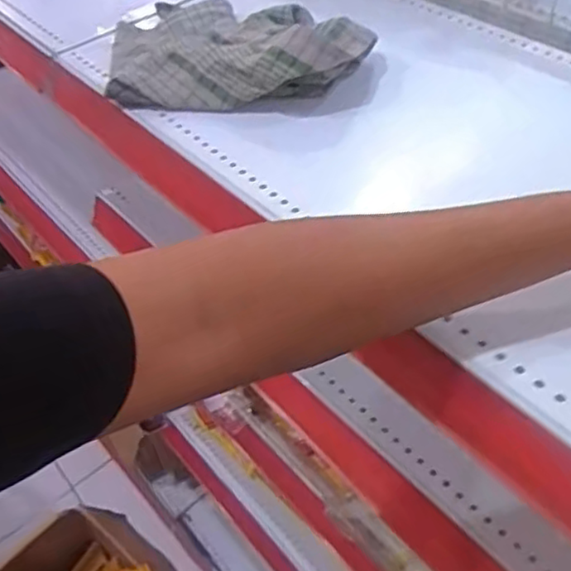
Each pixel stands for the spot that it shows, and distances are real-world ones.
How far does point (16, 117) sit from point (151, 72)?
1058 mm

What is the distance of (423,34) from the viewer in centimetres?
64.0

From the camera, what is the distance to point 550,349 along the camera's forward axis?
0.395 metres

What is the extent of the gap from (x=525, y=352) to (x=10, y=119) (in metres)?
1.413

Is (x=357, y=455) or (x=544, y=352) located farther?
(x=357, y=455)

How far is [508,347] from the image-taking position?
0.397 m

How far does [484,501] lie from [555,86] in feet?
1.147

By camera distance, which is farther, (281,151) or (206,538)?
(206,538)

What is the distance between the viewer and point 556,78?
58.6cm

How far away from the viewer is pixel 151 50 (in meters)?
0.594

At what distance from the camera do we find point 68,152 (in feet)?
5.076

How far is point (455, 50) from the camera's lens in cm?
62.4

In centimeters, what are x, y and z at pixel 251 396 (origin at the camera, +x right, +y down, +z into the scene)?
(-4.1, 13.0, 79.6)

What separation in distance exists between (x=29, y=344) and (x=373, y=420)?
0.355 meters

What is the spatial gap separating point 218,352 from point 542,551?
31.9cm

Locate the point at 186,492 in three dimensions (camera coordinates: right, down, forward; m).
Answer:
(-0.213, 0.441, 1.452)

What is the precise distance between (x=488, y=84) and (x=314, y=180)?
0.198m

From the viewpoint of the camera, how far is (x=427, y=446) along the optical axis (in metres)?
0.552

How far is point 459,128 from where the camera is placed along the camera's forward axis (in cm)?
55.3

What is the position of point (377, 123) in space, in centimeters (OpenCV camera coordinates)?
(7.9, -13.9, 56.1)

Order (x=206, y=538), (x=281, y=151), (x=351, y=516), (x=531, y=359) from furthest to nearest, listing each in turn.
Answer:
(x=206, y=538) > (x=351, y=516) > (x=281, y=151) > (x=531, y=359)

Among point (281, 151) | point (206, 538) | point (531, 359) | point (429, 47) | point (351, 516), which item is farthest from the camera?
point (206, 538)

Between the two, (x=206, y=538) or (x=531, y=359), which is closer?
(x=531, y=359)
